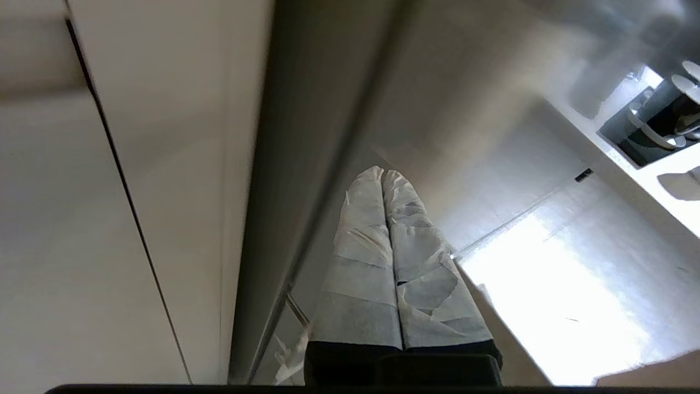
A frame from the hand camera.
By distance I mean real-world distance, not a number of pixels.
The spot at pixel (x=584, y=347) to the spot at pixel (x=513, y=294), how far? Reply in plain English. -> The spot at pixel (x=513, y=294) lies at a distance from the spot at pixel (x=584, y=347) of about 0.29 meters.
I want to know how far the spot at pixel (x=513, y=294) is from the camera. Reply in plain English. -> The depth at the spot at pixel (x=513, y=294) is 1.34 meters.
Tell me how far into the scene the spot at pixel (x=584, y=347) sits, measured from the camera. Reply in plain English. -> The estimated depth of the spot at pixel (x=584, y=347) from the camera is 1.26 meters.
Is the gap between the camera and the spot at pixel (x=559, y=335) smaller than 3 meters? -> yep
